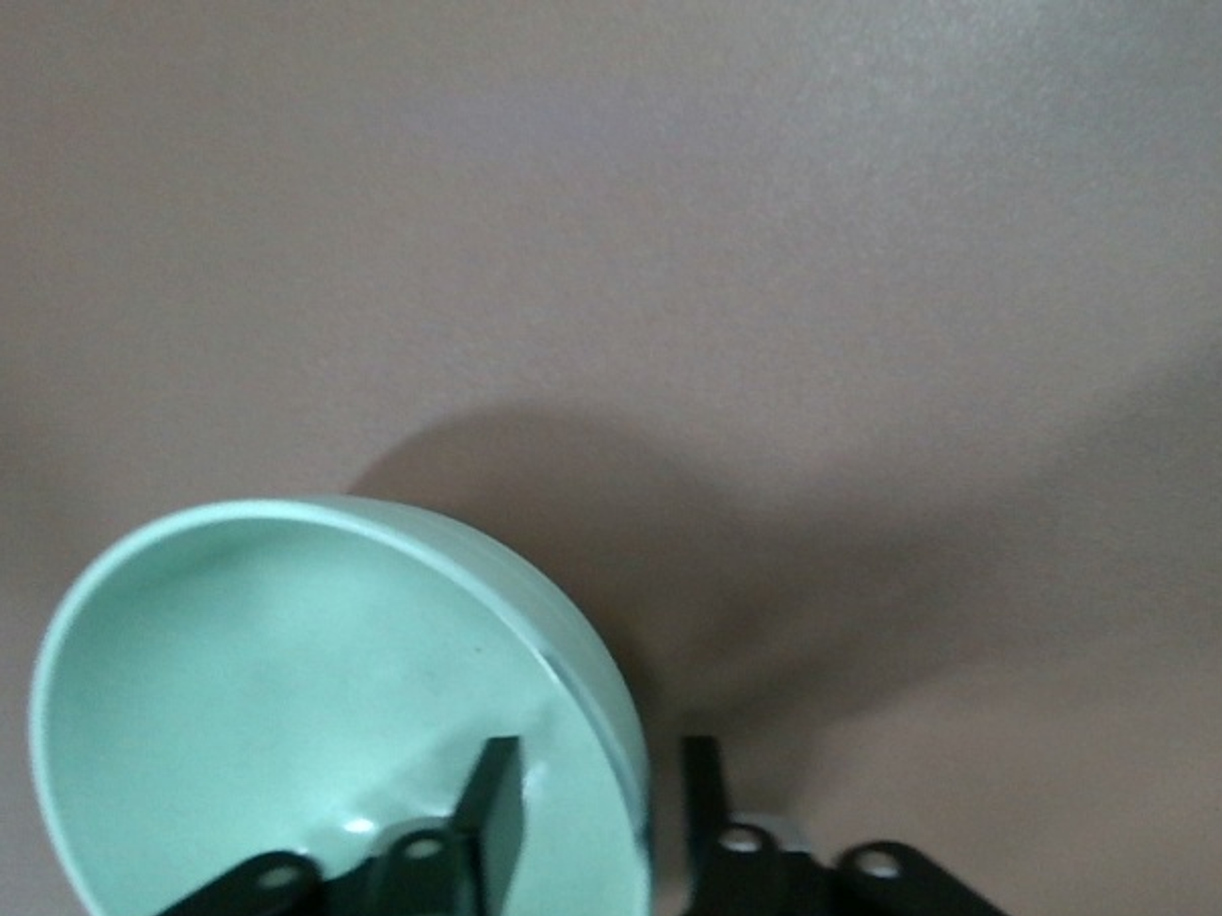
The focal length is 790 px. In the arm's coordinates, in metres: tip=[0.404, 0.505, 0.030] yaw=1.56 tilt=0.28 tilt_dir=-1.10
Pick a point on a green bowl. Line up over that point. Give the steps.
Green bowl: at (262, 688)
Spot straight below the gripper: (634, 710)
Offset right in the image ≈ -0.081 m
Offset up in the image ≈ 0.012 m
Image right, in the arm's axes = (cos(yaw), sin(yaw)) = (cos(1.56), sin(1.56)) = (0.011, 1.000)
Image up, in the arm's axes = (-sin(yaw), cos(yaw)) = (-1.000, 0.011)
Move = offset right × image right + offset up × image up = -0.081 × (0.011, 1.000) + 0.012 × (-1.000, 0.011) = (-0.013, -0.081) m
New position = tip + move = (0.404, 0.505) + (-0.013, -0.081) = (0.391, 0.424) m
Distance to move = √((-0.013)² + (-0.081)²) = 0.082 m
Lined up to begin with (within 0.02 m)? 0.082 ≥ 0.02, so no
